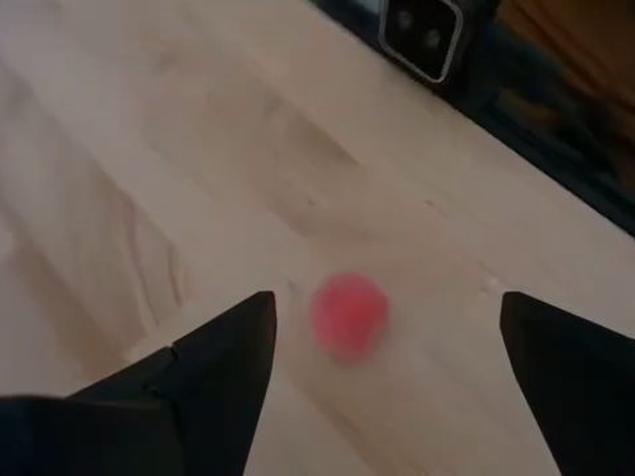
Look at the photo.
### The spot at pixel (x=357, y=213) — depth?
Approximately 0.207 m.

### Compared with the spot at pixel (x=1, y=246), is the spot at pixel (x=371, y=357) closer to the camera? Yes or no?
Yes.

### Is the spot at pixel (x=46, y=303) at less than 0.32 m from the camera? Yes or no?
Yes.

